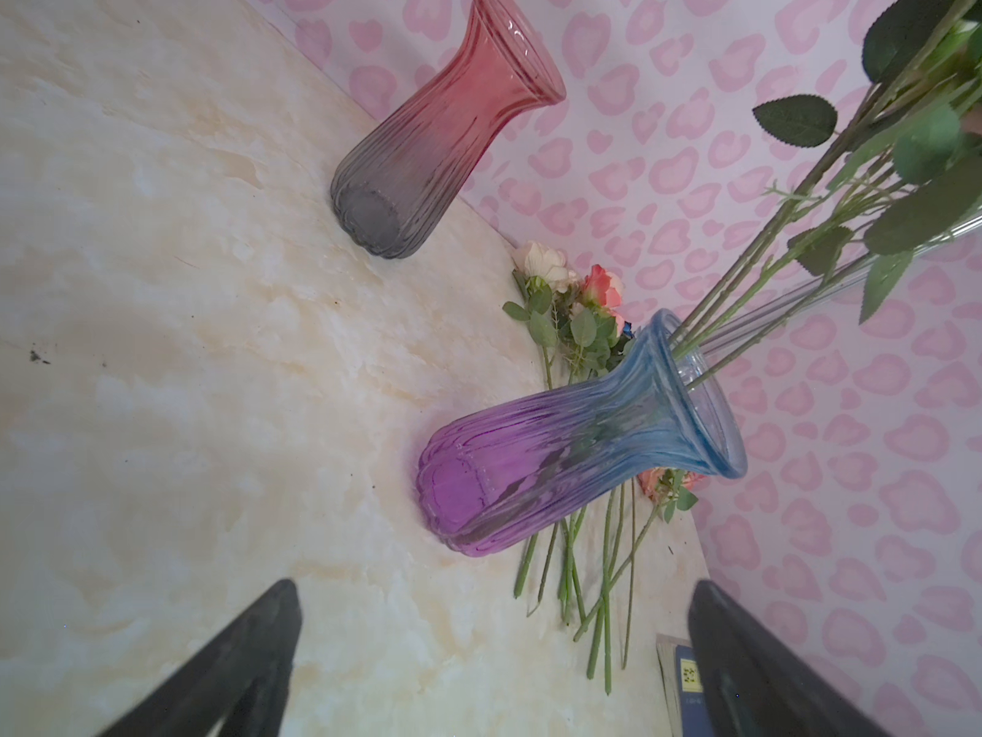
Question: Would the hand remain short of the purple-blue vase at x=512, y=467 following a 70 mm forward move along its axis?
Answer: yes

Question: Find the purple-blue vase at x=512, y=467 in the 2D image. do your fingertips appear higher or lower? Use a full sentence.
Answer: The fingertips are lower in the 2D image.

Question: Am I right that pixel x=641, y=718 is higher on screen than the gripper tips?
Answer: No.

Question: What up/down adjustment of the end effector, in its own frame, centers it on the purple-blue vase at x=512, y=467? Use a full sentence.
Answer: The gripper's vertical error to the purple-blue vase at x=512, y=467, expressed in its own frame, is 97 mm down.

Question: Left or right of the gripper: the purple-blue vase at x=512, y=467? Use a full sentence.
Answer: Aligning the TCP with the purple-blue vase at x=512, y=467 requires a shift to the right.

